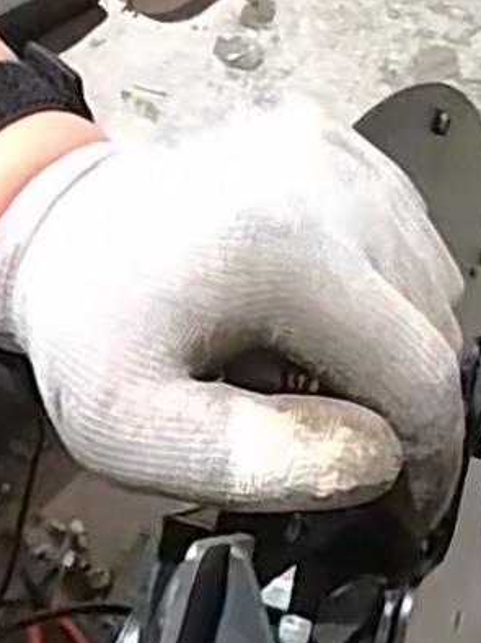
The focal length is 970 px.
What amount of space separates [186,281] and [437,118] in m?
0.220

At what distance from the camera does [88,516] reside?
30.91 inches

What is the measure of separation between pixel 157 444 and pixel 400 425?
0.051 metres

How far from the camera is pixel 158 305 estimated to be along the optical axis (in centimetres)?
21.4

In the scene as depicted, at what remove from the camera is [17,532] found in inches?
31.45

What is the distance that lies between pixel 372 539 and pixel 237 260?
10.8 centimetres

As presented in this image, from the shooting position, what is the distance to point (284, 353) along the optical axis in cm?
21.4

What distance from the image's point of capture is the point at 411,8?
1.022 meters

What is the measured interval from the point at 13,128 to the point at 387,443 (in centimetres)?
13.3

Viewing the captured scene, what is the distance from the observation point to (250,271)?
20.9 centimetres

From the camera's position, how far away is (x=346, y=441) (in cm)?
20.9

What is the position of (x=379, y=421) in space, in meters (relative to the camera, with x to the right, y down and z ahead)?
(0.030, 0.021, 0.212)

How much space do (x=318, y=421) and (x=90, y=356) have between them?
0.170 ft

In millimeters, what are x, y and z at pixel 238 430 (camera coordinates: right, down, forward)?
(0, 22, 206)

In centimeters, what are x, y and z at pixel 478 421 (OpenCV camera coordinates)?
(6.5, 2.7, 26.8)

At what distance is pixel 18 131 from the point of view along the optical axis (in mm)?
267

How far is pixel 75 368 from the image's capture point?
22.3 cm
